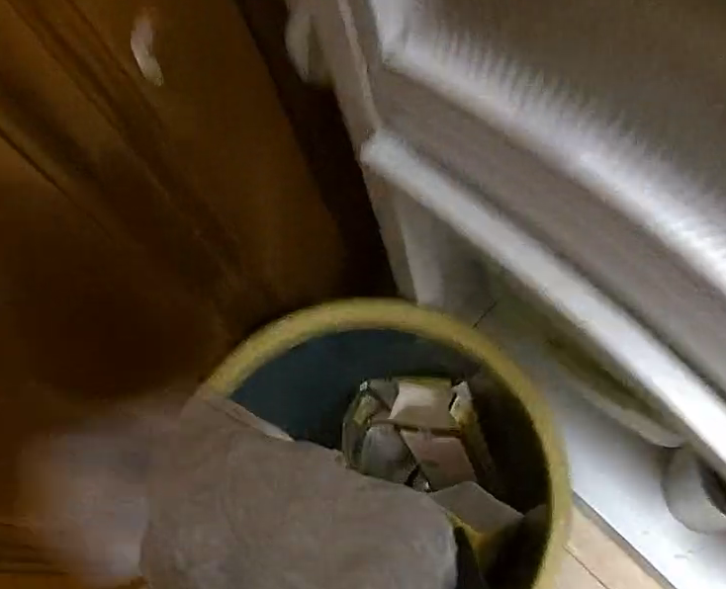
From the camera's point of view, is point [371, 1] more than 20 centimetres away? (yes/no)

no

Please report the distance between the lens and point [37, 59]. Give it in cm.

16.5 centimetres

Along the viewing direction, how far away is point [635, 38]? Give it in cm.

10.4 centimetres

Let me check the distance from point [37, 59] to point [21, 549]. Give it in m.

0.297 metres

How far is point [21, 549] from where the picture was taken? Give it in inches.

12.2 inches

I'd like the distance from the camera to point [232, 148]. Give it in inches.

10.2 inches

